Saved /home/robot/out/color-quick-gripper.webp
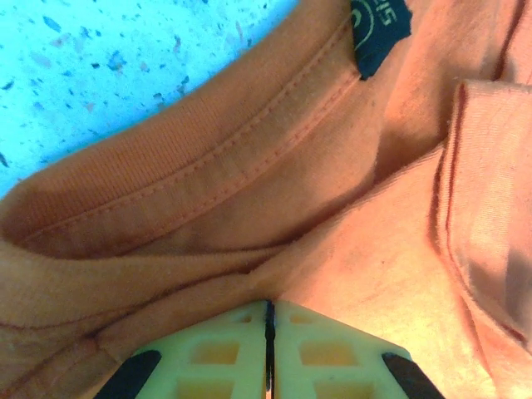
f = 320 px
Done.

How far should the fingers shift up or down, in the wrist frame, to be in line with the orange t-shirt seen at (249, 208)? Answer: 3.7 cm up.
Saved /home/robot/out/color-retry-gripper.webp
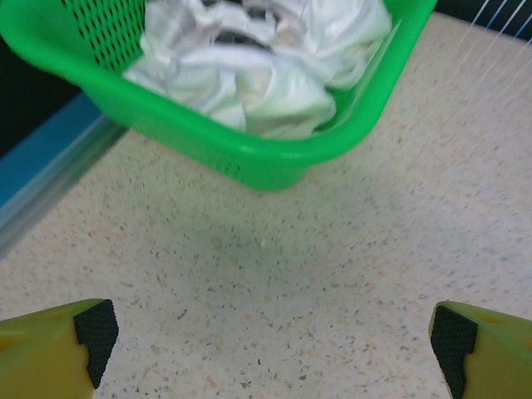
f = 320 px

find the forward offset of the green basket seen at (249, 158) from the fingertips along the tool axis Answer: 9.7 cm.
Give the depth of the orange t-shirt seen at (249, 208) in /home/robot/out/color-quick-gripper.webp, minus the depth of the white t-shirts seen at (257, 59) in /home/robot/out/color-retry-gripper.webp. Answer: -13.8 cm.
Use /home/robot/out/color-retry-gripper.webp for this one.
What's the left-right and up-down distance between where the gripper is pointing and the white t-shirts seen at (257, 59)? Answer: 0.9 cm to the left, 5.8 cm up.
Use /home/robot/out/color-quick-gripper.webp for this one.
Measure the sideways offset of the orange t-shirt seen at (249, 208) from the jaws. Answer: 0.5 cm to the left.
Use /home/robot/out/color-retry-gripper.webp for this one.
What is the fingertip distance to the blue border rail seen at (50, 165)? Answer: 25.8 cm.
